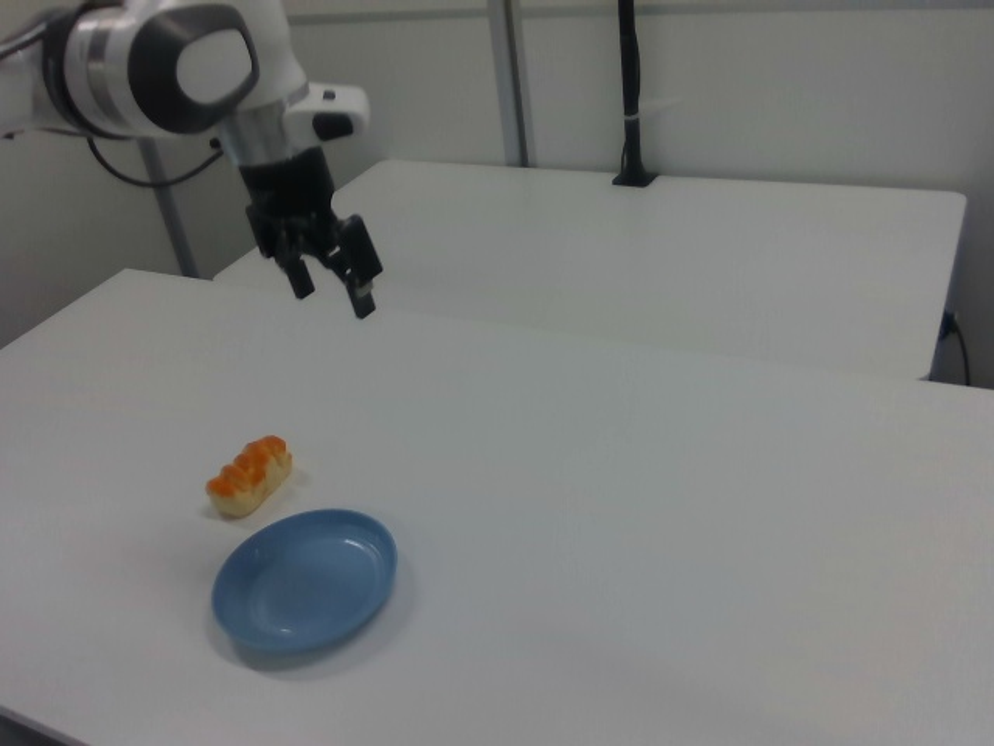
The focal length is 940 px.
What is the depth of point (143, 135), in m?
0.723
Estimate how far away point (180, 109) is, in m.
0.689
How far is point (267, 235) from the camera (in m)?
0.922
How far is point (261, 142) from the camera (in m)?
0.787
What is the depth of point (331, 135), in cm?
80.1
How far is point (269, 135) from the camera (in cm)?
78.5
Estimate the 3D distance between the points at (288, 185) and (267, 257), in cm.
13.7
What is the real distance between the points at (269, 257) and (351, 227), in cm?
14.1
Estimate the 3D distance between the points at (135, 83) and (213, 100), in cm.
5.6
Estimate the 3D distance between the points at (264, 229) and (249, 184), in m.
0.092
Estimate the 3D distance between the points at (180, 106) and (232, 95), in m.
0.045
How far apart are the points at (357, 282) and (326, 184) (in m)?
0.091
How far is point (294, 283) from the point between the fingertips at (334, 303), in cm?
4.8
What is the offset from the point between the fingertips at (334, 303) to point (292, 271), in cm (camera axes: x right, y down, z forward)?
-4.3, -3.3, 0.5
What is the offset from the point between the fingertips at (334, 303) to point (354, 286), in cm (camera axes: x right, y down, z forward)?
2.8, -1.2, -5.7
